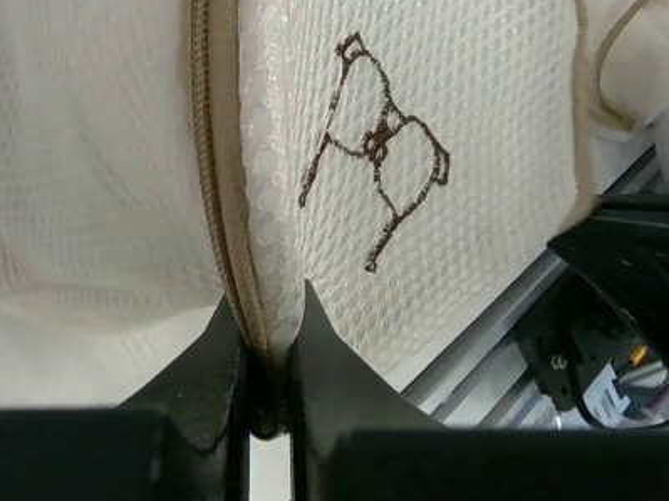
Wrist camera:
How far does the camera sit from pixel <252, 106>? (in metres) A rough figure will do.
Roughly 0.10 metres.
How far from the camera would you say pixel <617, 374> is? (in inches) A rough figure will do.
Roughly 20 inches.
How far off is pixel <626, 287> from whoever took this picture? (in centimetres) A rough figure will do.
Roughly 23 centimetres.
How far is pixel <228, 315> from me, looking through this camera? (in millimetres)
Roughly 117 millimetres.
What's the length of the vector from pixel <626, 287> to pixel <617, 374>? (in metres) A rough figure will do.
Roughly 0.31 metres.
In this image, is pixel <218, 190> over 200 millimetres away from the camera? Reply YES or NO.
NO.
